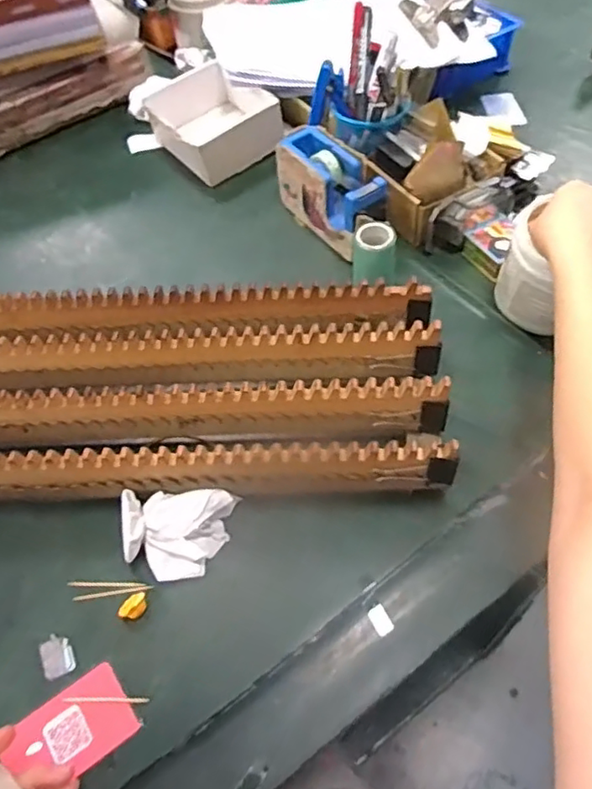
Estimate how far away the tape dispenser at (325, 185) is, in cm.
64.4
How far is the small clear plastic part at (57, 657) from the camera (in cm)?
44.1
